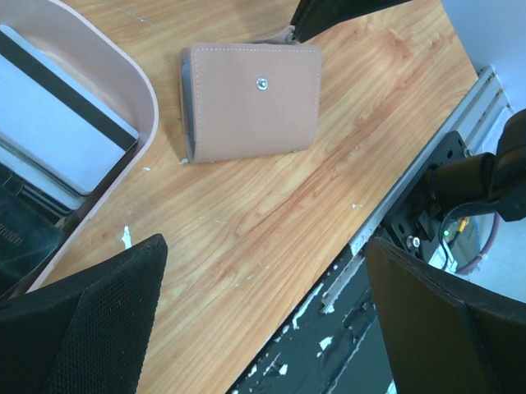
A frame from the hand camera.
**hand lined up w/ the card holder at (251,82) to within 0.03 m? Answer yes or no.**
Yes.

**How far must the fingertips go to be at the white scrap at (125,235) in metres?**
0.106

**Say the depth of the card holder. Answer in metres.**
0.237

